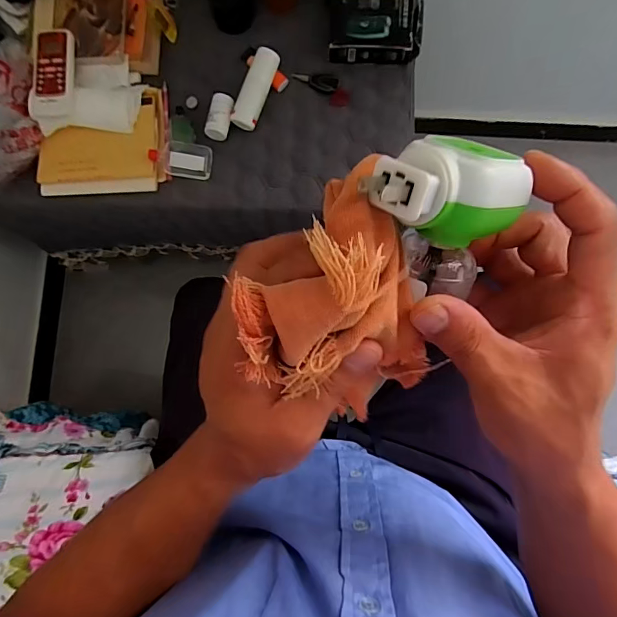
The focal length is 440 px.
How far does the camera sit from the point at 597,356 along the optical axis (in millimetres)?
197

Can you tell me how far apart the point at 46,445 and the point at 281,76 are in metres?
0.651

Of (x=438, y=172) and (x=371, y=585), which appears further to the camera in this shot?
(x=371, y=585)

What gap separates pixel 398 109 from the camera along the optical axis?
0.665 metres

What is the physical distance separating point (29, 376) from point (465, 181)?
123.2cm

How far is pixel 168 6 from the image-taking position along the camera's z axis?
69.3 centimetres

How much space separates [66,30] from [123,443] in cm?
62.8

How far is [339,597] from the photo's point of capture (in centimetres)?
24.1

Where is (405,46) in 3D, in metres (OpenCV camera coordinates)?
(0.144, -0.389, 0.645)

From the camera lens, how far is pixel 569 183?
19.4 centimetres

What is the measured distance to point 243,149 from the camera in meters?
0.679

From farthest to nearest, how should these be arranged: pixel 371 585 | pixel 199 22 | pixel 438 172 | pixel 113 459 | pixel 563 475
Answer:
1. pixel 199 22
2. pixel 113 459
3. pixel 371 585
4. pixel 563 475
5. pixel 438 172

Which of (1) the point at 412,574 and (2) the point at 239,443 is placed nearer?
(2) the point at 239,443

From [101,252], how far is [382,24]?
0.731 meters

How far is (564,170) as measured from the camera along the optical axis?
0.195 metres

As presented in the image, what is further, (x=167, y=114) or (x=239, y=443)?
(x=167, y=114)

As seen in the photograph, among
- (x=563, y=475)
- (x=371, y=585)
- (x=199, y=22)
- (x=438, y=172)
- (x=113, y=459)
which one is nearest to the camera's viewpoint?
(x=438, y=172)

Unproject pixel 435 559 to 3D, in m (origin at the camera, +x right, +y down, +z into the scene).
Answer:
(0.088, 0.174, 0.302)

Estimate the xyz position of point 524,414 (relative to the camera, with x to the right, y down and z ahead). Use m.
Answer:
(0.100, 0.049, 0.203)

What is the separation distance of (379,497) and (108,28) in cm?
73.9

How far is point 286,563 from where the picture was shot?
27.3cm

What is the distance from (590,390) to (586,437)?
1.06 inches

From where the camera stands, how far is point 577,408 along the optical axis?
0.654 feet
